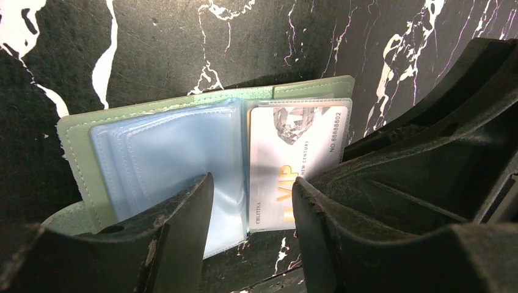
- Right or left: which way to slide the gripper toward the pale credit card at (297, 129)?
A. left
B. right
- B
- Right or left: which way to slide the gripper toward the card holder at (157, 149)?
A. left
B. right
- A
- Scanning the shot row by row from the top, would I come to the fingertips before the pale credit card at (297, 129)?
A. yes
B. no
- B
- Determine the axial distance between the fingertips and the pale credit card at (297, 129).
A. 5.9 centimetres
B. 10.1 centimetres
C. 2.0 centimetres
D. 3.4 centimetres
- C
